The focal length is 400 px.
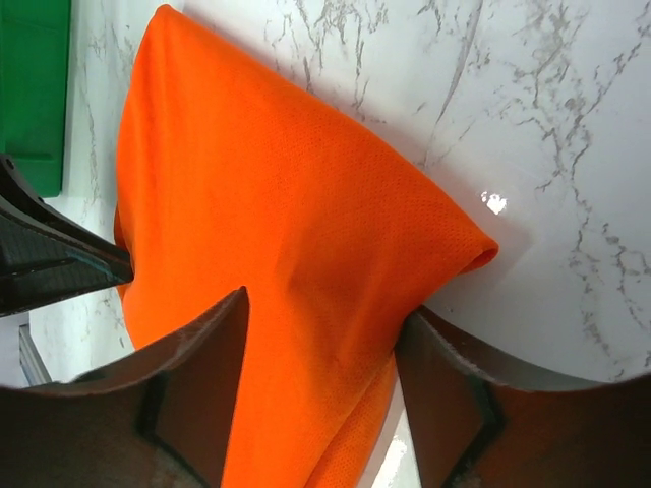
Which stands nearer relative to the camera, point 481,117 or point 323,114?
point 481,117

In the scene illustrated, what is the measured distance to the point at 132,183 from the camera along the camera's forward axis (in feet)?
0.875

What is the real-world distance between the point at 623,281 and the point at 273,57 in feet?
0.540

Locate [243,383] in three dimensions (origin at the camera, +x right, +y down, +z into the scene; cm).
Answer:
(-4.1, 7.2, 20.4)

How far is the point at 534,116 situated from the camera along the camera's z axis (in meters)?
0.115

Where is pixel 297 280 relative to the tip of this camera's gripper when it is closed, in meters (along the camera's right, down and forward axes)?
(-0.009, -0.006, 0.019)

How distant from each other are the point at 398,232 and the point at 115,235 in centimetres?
24.4

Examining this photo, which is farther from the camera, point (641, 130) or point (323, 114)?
point (323, 114)

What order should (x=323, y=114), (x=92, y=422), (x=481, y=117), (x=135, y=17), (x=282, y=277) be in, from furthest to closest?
(x=135, y=17) → (x=282, y=277) → (x=323, y=114) → (x=481, y=117) → (x=92, y=422)

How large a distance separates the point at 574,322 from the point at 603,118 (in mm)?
57

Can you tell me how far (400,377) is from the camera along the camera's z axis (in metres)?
0.132

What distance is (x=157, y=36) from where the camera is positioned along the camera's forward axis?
225 millimetres

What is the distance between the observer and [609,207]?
0.105 meters

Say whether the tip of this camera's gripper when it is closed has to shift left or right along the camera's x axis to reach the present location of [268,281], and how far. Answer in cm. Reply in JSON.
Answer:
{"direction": "left", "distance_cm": 2.4}

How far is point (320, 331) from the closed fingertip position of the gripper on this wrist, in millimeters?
19

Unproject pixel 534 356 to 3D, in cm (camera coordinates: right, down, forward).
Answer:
(6.5, 3.4, 12.1)

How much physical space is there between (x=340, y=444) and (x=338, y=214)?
0.094 metres

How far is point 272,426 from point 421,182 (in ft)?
0.440

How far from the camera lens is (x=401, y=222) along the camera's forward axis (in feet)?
0.442

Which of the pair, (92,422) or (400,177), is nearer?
(92,422)

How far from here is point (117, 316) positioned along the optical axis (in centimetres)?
35.9

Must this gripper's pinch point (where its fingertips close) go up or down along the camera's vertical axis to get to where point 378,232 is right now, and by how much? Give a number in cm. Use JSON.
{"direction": "up", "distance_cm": 2.5}

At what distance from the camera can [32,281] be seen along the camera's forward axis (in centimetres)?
25.2

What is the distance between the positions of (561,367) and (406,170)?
0.076 m

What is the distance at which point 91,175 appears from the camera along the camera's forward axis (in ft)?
1.209

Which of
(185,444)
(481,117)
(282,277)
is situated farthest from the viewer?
(282,277)

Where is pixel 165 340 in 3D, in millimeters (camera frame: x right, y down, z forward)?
(-39, 24, 98)
